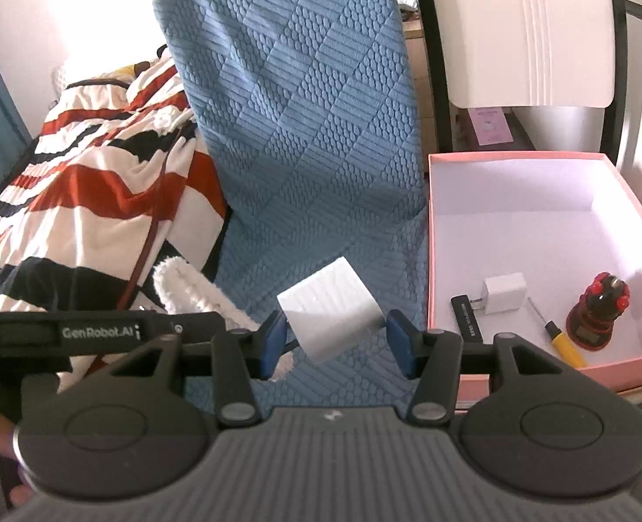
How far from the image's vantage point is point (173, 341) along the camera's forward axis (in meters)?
0.085

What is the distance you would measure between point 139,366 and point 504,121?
1.408m

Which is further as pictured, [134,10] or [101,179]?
[134,10]

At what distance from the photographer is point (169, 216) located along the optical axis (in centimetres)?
46.8

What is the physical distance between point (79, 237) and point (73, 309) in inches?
5.41

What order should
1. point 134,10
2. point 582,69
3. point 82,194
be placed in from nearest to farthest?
point 582,69
point 82,194
point 134,10

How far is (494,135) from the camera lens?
107.0 cm

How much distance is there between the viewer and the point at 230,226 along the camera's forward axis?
0.587m

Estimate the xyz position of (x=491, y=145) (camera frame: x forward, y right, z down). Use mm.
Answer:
(1077, 671, -448)

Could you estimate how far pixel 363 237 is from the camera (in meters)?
0.532

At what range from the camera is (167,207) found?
469 mm

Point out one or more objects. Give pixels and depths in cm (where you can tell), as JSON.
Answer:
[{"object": "pink box", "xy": [435, 241]}, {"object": "blue quilt", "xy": [312, 153], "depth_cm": 50.2}, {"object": "striped blanket", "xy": [88, 205], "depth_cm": 44.4}, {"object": "charger", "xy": [504, 295], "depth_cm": 34.1}, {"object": "white block", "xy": [329, 309], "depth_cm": 13.4}]

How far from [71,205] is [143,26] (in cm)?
140.6

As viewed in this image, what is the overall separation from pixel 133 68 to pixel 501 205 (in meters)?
1.588

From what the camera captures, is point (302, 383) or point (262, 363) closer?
point (262, 363)

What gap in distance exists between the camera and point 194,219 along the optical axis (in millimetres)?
515

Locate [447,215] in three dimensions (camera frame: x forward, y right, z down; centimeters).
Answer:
(50.4, 21.1, -7.4)

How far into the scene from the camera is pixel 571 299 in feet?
1.111
